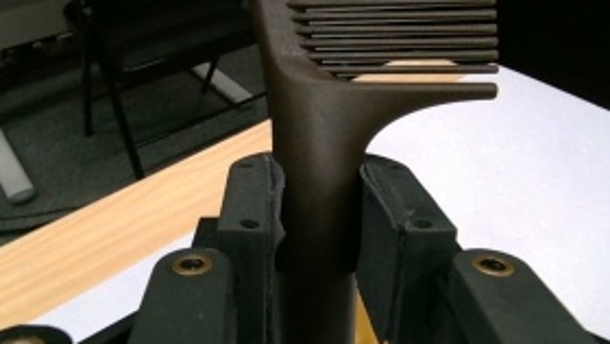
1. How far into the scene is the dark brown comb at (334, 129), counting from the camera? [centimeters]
9.7 cm
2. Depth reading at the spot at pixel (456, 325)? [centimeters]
7.2 cm
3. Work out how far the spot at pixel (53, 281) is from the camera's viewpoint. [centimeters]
33.8 cm
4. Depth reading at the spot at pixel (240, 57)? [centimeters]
186.8 cm
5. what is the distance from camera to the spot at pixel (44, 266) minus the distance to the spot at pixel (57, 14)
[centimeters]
-109.0 cm
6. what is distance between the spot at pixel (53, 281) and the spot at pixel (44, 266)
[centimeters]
1.9 cm
